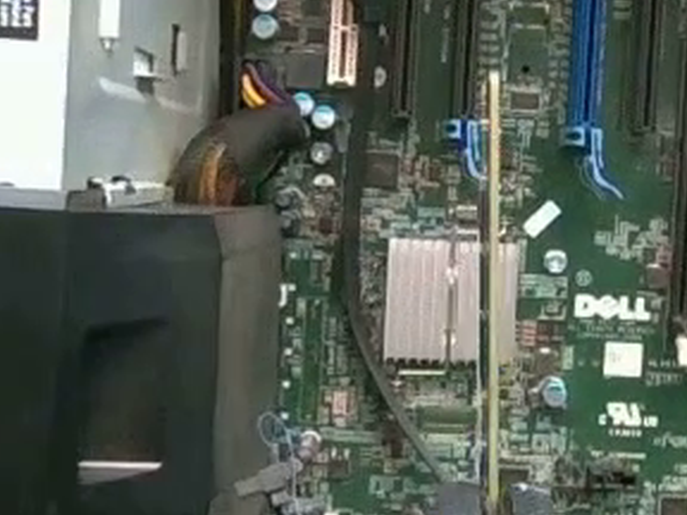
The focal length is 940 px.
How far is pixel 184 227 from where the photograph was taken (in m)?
0.20

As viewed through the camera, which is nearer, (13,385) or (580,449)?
(13,385)

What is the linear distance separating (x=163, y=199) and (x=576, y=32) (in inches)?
5.94

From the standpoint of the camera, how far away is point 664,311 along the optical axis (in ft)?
1.06

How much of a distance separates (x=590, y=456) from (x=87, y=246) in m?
0.21

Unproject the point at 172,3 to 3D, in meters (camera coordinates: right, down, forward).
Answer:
(-0.046, -0.070, 0.260)

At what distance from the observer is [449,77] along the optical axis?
32.0cm

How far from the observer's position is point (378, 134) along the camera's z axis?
324 millimetres

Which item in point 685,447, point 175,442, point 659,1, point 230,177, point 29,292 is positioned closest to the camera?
point 29,292

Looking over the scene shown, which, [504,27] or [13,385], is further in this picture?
[504,27]

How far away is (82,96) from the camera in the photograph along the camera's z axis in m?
0.19

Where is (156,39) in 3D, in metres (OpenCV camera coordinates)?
(-0.048, -0.057, 0.246)

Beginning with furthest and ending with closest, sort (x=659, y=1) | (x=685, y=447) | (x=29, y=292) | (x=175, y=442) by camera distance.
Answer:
(x=685, y=447)
(x=659, y=1)
(x=175, y=442)
(x=29, y=292)

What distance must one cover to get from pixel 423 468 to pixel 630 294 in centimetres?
9.5

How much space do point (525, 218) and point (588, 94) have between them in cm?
4.8

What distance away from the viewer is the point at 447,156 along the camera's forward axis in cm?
32.3

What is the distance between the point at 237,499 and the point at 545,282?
0.14 meters

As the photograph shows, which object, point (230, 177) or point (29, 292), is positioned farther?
point (230, 177)

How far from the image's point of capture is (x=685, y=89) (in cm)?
31.2

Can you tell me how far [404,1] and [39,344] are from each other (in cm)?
17.8

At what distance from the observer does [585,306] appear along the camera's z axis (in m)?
0.32

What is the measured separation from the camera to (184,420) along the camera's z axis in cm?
20.9

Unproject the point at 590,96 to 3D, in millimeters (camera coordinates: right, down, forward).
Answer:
(83, -54, 307)
